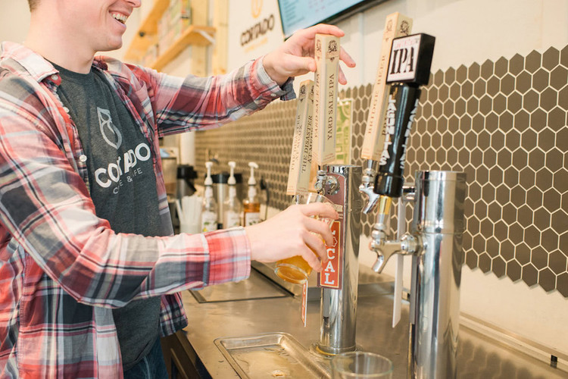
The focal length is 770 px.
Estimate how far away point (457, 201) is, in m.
1.274
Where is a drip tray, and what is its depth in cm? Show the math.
Pixel: (241, 289)
Opposite edges: (191, 294), (291, 293)
Size in pixels = sqrt((291 - 191)**2 + (294 - 293)**2) = 100 px
Real size ~ 27.5 cm
Distance from the camera = focal length * real size / size in pixels = 770 * 27.5 / 100 = 211.8 cm
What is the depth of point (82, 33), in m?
1.568
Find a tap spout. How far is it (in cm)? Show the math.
Pixel: (391, 245)
Opposite edges: (369, 244), (421, 245)
Size in pixels = sqrt((421 - 369)**2 + (245 - 244)**2) = 52 px
Real size ~ 8.8 cm
Distance from the camera = focal length * real size / size in pixels = 770 * 8.8 / 52 = 130.3 cm
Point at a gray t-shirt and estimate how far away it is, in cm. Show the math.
Pixel: (117, 187)
Opposite edges: (95, 69), (149, 349)
Size in pixels = sqrt((149 - 95)**2 + (349 - 69)**2) = 285 px
Real size ~ 60.2 cm
Distance from the camera = focal length * real size / size in pixels = 770 * 60.2 / 285 = 162.6 cm
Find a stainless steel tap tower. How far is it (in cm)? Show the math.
Pixel: (347, 261)
Opposite edges: (337, 353), (346, 165)
Size in pixels = sqrt((346 - 337)**2 + (353 - 165)**2) = 188 px
Real size ~ 37.4 cm
Distance from the camera = focal length * real size / size in pixels = 770 * 37.4 / 188 = 153.2 cm
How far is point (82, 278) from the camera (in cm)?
129.4
